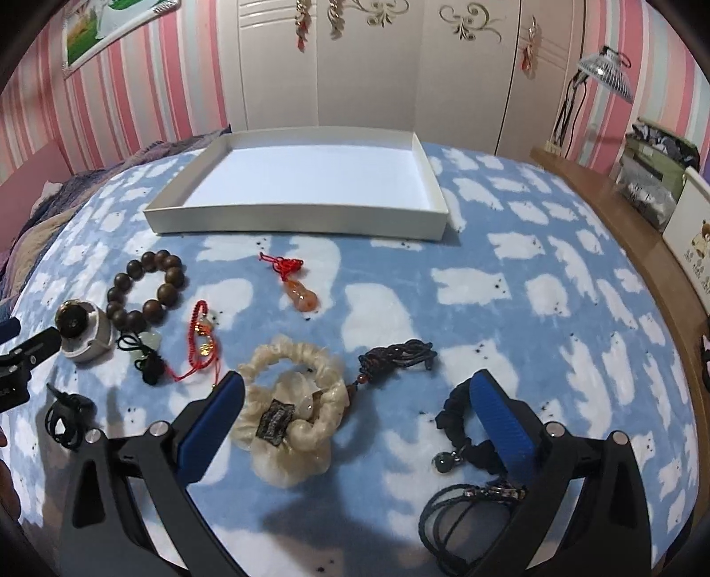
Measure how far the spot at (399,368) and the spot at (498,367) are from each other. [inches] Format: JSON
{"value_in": 3.0}

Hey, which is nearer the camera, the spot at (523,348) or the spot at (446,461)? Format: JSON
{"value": "spot at (446,461)"}

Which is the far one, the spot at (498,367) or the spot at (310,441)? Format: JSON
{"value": "spot at (498,367)"}

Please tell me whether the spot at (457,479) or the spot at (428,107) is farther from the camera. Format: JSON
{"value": "spot at (428,107)"}

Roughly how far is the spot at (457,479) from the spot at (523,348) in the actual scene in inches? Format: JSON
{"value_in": 4.5}

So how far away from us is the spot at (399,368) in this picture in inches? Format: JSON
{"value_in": 6.9}

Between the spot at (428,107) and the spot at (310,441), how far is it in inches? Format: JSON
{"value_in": 47.4}

